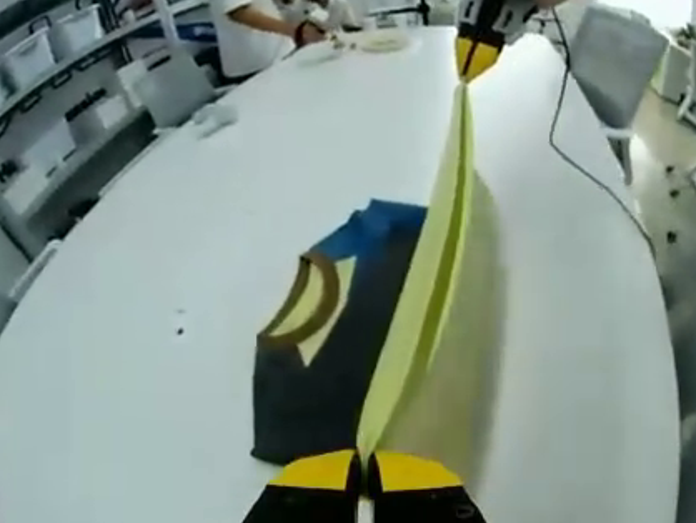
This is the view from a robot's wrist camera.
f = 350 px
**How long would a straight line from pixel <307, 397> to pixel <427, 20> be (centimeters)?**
224.4 centimeters

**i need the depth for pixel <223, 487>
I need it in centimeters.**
26.9 centimeters

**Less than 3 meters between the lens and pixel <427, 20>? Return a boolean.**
true

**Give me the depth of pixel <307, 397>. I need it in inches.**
12.6 inches

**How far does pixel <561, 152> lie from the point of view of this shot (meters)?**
0.541 meters

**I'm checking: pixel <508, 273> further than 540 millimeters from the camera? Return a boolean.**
false

